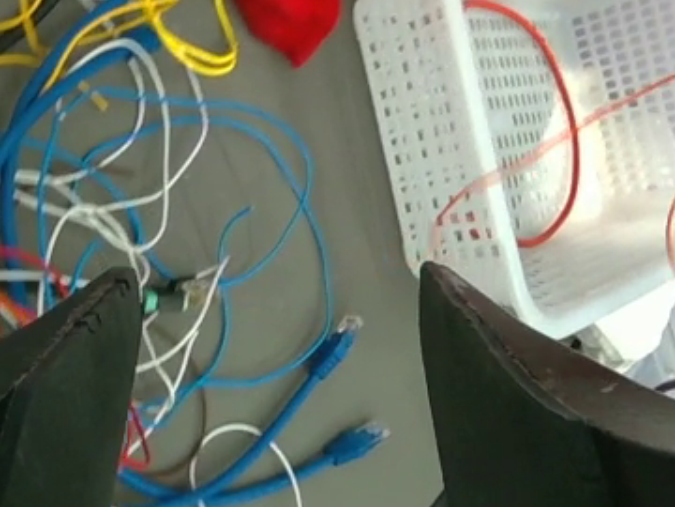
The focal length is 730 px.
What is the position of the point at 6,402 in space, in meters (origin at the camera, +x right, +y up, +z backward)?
(-0.037, -0.017, -0.080)

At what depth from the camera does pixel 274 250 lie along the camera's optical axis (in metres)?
0.41

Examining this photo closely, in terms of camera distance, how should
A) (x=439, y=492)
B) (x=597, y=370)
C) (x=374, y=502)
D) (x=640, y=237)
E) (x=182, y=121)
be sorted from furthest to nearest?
(x=640, y=237), (x=439, y=492), (x=374, y=502), (x=182, y=121), (x=597, y=370)

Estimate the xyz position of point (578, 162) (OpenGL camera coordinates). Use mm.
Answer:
(206, 79, -645)

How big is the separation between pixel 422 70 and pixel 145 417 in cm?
24.5

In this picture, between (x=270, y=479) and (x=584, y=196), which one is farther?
(x=584, y=196)

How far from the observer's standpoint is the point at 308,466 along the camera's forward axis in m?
0.41

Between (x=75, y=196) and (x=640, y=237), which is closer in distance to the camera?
(x=75, y=196)

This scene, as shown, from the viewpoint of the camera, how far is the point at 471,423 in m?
0.11

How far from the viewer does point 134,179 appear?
1.134 ft

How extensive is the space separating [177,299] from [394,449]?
0.19m

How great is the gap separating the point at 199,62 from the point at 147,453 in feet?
0.65

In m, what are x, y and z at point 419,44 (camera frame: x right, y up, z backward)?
(0.048, 0.124, -0.429)

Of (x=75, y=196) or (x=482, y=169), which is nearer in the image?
(x=75, y=196)

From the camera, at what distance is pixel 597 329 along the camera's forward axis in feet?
1.96

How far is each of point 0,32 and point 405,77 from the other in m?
0.24

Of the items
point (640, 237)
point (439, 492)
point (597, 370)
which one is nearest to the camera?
point (597, 370)

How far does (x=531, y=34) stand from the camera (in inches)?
24.62

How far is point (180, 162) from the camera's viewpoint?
0.37 meters

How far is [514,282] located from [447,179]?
7.6cm

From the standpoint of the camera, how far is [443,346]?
0.432 feet

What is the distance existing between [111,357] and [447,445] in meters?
0.06

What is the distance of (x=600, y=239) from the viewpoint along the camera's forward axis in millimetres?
604
